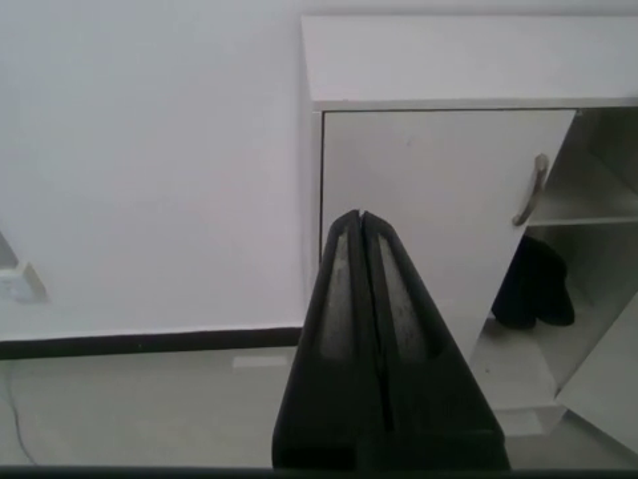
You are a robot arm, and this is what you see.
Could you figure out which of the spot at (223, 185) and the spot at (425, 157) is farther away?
spot at (223, 185)

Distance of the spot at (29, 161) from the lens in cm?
74.4

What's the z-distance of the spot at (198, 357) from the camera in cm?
111.6

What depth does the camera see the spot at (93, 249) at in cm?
88.5

